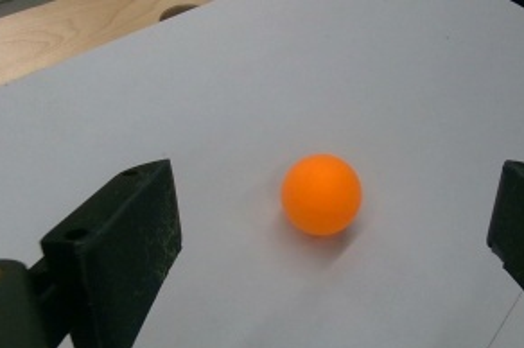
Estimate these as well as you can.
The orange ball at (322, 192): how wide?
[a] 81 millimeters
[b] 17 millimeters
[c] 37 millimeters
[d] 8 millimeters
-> [c] 37 millimeters
